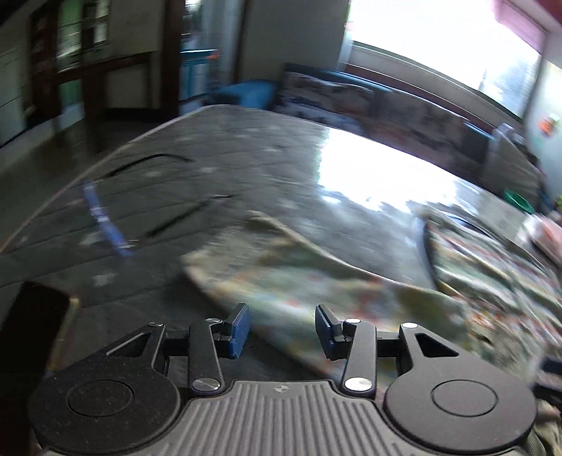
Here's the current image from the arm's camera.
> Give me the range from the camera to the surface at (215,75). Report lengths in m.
3.020
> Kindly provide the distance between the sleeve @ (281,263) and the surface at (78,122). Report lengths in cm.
352.5
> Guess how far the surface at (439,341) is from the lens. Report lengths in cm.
7.6
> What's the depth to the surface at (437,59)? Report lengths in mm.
1739
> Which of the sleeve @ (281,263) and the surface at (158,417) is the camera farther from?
sleeve @ (281,263)
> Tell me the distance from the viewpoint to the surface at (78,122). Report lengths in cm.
218.3
